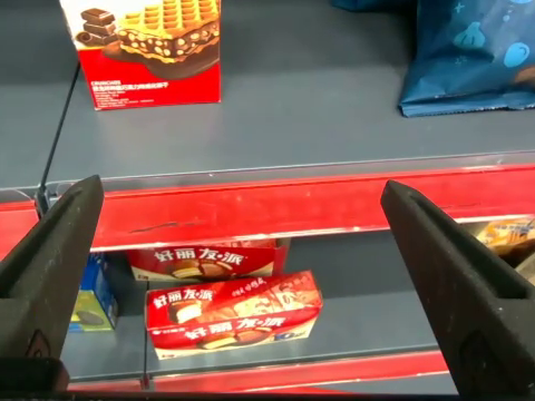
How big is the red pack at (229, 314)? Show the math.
Actual size ≈ 23.6 cm
Edges: (147, 326), (321, 301)
Size in pixels = sqrt((321 - 147)^2 + (326 - 301)^2) = 176 px
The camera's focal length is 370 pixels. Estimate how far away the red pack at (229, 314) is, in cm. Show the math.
Distance from the camera = focal length * actual size / size in pixels = 370 * 23.6 / 176 = 49.6 cm
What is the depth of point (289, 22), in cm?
38.7
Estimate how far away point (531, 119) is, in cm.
26.2
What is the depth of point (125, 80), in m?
0.26
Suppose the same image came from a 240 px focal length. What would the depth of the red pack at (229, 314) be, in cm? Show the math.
Distance from the camera = focal length * actual size / size in pixels = 240 * 23.6 / 176 = 32.2 cm
